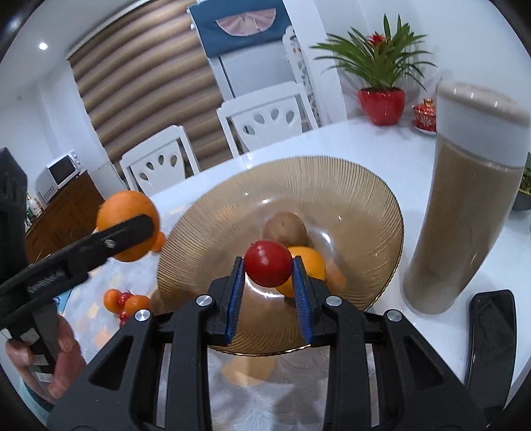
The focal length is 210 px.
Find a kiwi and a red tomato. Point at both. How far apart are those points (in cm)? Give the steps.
Kiwi: at (286, 229), depth ≈ 23.0 cm
Red tomato: at (268, 264), depth ≈ 10.8 cm
Difference across the image ≈ 2.4 cm
Depth difference = 23.0 − 10.8 = 12.2 cm
Total distance = √(difference across the image² + depth difference²) = √(2.4² + 12.2²) = 12.4 cm
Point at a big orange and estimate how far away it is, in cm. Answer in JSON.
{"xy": [124, 205], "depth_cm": 12.5}
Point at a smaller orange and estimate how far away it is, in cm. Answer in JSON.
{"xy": [137, 303], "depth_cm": 21.6}
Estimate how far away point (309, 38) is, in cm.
55.0
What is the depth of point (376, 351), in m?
0.058
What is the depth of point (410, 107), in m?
0.486
